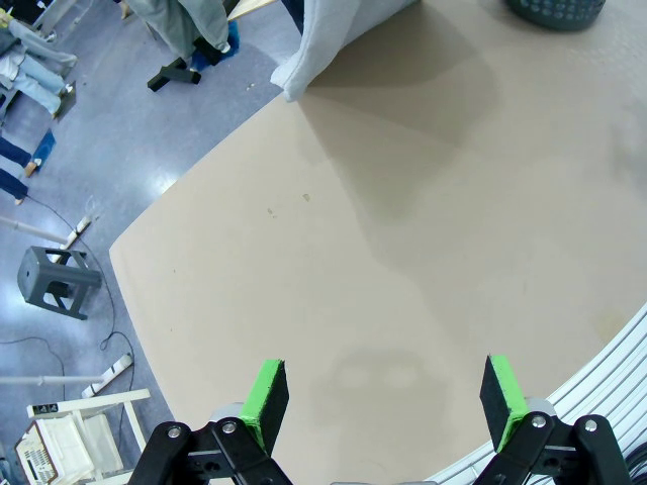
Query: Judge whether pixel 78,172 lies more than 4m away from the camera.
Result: no
